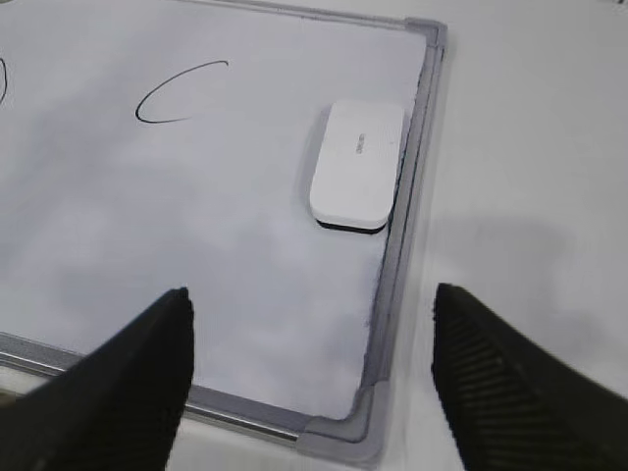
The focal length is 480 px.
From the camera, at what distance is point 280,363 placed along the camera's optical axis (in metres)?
0.303

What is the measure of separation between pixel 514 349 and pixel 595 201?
35.8 cm

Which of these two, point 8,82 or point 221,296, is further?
point 8,82

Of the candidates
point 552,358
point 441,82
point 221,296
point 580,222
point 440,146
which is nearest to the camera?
point 552,358

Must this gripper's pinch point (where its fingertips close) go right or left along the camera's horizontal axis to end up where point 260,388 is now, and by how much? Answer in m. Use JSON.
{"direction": "left", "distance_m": 0.033}

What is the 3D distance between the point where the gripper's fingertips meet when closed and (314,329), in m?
0.202

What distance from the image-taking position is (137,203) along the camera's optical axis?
38.5 centimetres

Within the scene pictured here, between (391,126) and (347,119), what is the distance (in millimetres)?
37

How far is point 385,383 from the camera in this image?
0.948 feet

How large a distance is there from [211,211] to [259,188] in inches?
1.69

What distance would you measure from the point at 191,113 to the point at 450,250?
0.265 meters

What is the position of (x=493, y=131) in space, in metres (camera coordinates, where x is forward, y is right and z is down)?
(0.440, 0.161, -0.078)

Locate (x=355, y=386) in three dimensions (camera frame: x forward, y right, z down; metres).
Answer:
(0.289, 0.024, 0.101)

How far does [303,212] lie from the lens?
1.237 feet

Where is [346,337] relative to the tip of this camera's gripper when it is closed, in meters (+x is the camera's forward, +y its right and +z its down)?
(0.191, 0.021, 0.052)

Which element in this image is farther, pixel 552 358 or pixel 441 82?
pixel 441 82

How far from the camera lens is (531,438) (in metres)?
0.074

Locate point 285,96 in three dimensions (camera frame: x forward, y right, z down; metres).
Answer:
(0.465, -0.030, -0.117)

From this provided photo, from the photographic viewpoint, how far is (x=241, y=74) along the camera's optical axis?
19.18 inches

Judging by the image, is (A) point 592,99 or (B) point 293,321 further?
(A) point 592,99

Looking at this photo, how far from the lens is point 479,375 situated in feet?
0.308

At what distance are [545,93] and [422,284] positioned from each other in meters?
0.253

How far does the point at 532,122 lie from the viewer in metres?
0.446

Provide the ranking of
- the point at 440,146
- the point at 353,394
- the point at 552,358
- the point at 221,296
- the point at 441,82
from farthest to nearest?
the point at 441,82, the point at 440,146, the point at 221,296, the point at 353,394, the point at 552,358

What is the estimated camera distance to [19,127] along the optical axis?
1.453 ft

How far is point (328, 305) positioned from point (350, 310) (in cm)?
1.6

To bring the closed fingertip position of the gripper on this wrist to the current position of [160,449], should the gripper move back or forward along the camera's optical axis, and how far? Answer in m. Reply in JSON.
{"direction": "back", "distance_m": 0.023}
